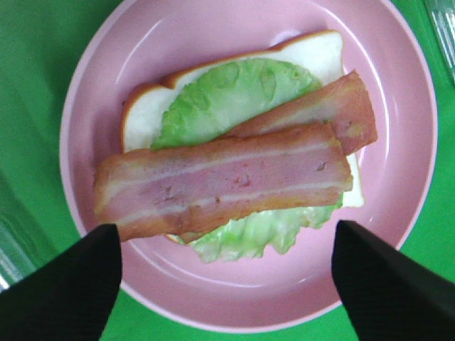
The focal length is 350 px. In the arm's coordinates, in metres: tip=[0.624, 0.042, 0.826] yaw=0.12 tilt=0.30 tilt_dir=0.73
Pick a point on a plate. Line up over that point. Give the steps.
Plate: at (151, 39)
Going straight down, the gripper lands at: (196, 197)
Gap right in the image ≈ -0.019 m
Gap up in the image ≈ 0.077 m
Image right, in the arm's axes = (cos(yaw), sin(yaw)) = (cos(0.12), sin(0.12)) = (0.993, 0.120)
Image up, in the arm's axes = (-sin(yaw), cos(yaw)) = (-0.120, 0.993)
Move = gap right · image right + gap up · image up = -0.019 · (0.993, 0.120) + 0.077 · (-0.120, 0.993) = (-0.028, 0.074) m
New position = tip + move = (0.624, 0.042) + (-0.028, 0.074) = (0.596, 0.116) m
Distance to move = √((-0.028)² + 0.074²) = 0.079 m
Lined up already (within 0.02 m)? 0.079 ≥ 0.02, so no
